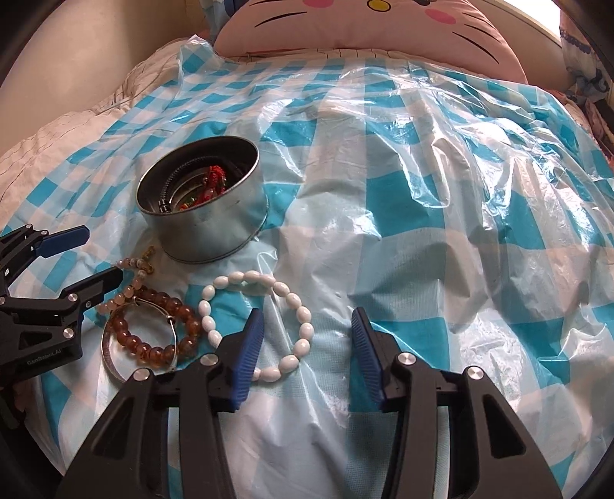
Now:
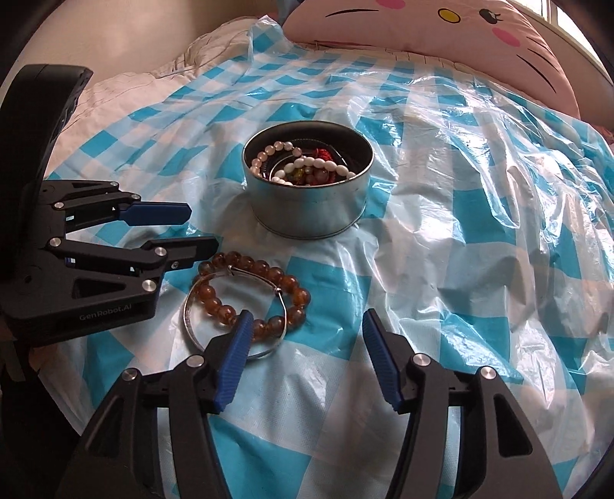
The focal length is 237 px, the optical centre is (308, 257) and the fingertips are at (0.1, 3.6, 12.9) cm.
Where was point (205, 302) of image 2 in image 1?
[118, 335]
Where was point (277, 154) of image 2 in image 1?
[177, 178]
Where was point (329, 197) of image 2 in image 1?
[213, 214]
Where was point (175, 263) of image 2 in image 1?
[88, 302]
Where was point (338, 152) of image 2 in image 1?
[235, 164]
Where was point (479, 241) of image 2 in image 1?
[397, 231]
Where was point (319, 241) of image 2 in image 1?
[216, 262]
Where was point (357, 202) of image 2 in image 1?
[249, 213]
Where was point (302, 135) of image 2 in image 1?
[199, 155]
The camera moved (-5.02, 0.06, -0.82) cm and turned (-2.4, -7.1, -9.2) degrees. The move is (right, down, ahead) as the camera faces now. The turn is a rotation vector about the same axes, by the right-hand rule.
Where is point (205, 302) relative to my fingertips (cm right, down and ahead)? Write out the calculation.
Same point in image 1: (118, 335)
Lens distortion: too large to triangulate
Depth ≈ 13.5 cm
Right of the camera ≈ -6.4 cm
Down from the camera ≈ 2.8 cm
Offset = (right, down, depth) - fingertips = (-6.4, 2.8, 13.5) - (0.1, 3.6, 12.9) = (-6.5, -0.8, 0.6) cm
Would closing now pinch that exact spot? no
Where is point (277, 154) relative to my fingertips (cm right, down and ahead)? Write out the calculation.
Same point in image 1: (177, 178)
Lens distortion: too large to triangulate
Depth ≈ 18.1 cm
Right of the camera ≈ -2.5 cm
Down from the camera ≈ -8.5 cm
Offset = (right, down, depth) - fingertips = (-2.5, -8.5, 18.1) - (0.1, 3.6, 12.9) = (-2.6, -12.1, 5.2) cm
Would closing now pinch that exact spot? no
